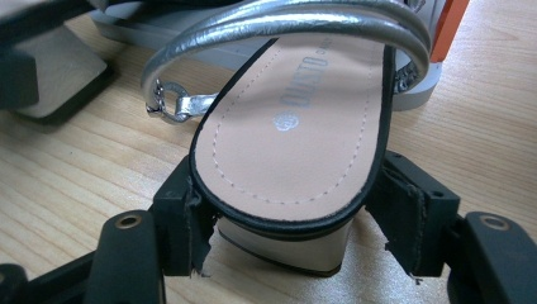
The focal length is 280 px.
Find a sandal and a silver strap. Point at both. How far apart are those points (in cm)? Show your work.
Sandal: at (288, 148), depth ≈ 7.3 cm
Silver strap: at (261, 18), depth ≈ 6.6 cm
Gap in the image plane ≈ 3.2 cm
Depth gap = 7.3 - 6.6 = 0.7 cm
Total distance = sqrt(gap in the image plane^2 + depth gap^2) = sqrt(3.2^2 + 0.7^2) = 3.3 cm
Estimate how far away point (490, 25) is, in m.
0.178
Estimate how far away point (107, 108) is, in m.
0.159
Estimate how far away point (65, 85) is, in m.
0.147
